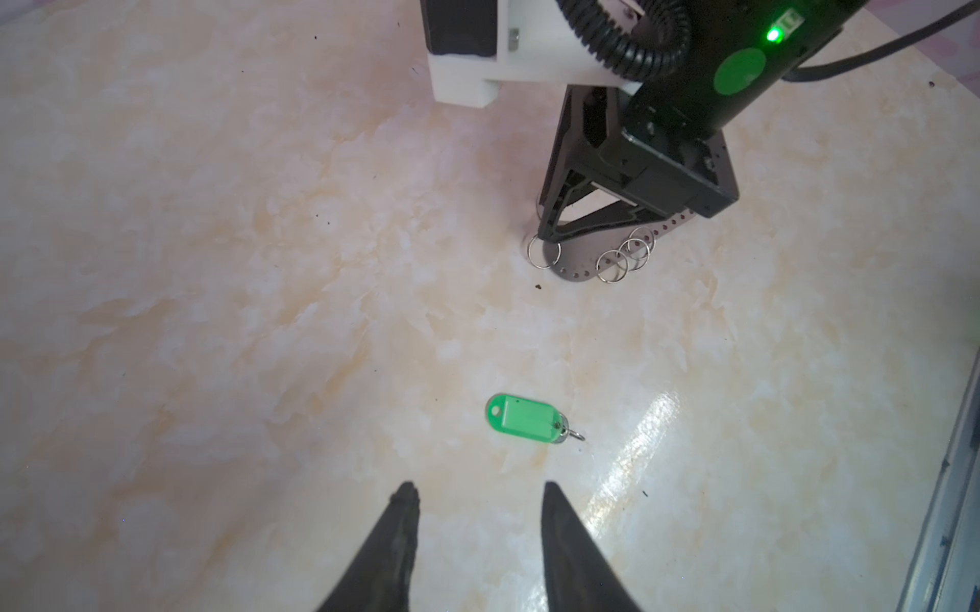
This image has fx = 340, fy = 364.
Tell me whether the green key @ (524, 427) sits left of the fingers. no
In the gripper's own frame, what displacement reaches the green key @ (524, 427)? 3.3 cm right / 7.4 cm down / 10.0 cm forward
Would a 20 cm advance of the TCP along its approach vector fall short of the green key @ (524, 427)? no
